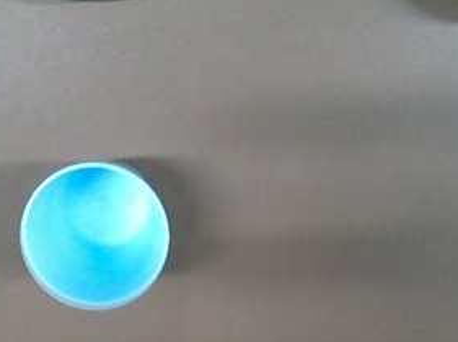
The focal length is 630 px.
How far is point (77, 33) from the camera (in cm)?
38.6
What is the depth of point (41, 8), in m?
0.383
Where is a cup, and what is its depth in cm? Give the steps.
Pixel: (93, 230)
Edge pixels: (20, 235), (168, 235)
Size in the image = 168 - 20 = 148 px
Physical size ~ 8.6 cm
Distance = focal length * physical size / size in the image = 630 * 8.6 / 148 = 36.6 cm
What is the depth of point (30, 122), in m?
0.398
